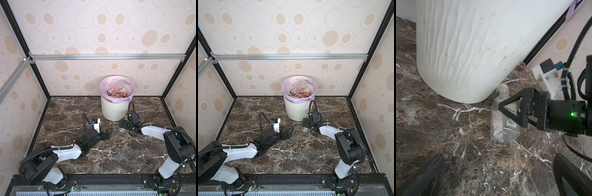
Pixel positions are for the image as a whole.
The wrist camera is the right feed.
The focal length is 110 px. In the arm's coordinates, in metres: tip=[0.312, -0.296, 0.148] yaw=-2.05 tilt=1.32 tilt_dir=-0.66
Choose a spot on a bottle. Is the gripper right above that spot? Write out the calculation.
Bottle: pixel (502, 125)
Going straight down, the gripper lands at: (449, 188)
Gap right in the picture ~ 0.067 m
Gap up in the picture ~ 0.099 m
Picture right, in the arm's axes = (cos(yaw), sin(yaw)) = (cos(-2.05), sin(-2.05)) = (-0.461, -0.887)
Picture up, in the arm's axes = (-sin(yaw), cos(yaw)) = (0.887, -0.461)
Move = gap right * picture right + gap up * picture up = 0.067 * (-0.461, -0.887) + 0.099 * (0.887, -0.461) = (0.057, -0.105) m
Goal = tip + move = (0.312, -0.296) + (0.057, -0.105) = (0.369, -0.401) m
Distance to move = sqrt(0.057**2 + (-0.105)**2) = 0.119 m
Lined up (within 0.02 m)? 0.119 >= 0.02, so no
